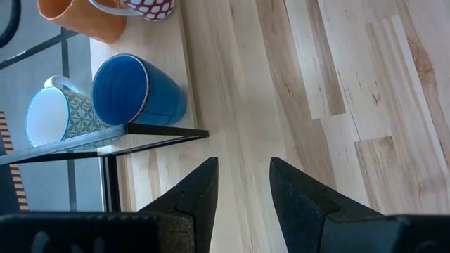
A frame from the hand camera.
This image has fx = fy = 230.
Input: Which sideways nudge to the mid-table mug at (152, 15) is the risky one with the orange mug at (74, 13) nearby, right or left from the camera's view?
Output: left
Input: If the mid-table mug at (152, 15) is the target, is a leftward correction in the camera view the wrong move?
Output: no
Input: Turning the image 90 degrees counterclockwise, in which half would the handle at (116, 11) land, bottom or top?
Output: bottom
